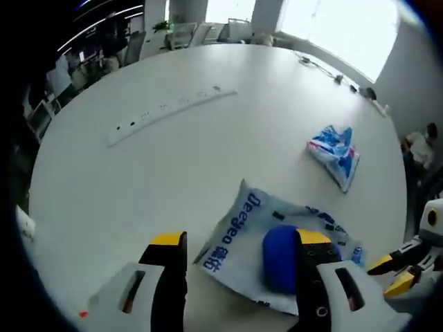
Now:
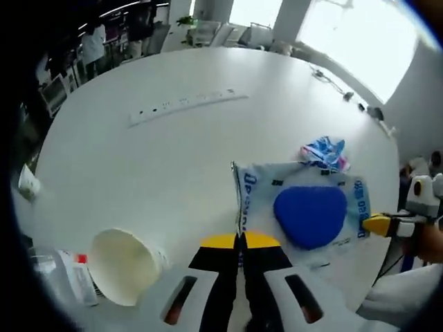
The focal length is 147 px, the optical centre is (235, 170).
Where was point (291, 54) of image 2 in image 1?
[273, 44]
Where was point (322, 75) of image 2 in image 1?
[308, 61]
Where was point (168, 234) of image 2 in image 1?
hidden
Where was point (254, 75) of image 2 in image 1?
[239, 68]
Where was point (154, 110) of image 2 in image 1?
[132, 123]
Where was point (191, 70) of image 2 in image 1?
[170, 73]
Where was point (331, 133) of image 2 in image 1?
[329, 120]
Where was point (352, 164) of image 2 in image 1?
[360, 152]
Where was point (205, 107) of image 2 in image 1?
[189, 111]
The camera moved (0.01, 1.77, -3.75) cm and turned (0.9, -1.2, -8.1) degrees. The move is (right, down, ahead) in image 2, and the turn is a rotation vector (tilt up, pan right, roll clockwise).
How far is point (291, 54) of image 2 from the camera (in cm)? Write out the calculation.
Match in image 1: (273, 44)
Lens distortion: too large to triangulate
Depth by eye ≈ 143.8 cm
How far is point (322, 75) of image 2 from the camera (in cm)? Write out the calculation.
Match in image 1: (308, 61)
Lens distortion: too large to triangulate
Depth by eye ≈ 77.0 cm
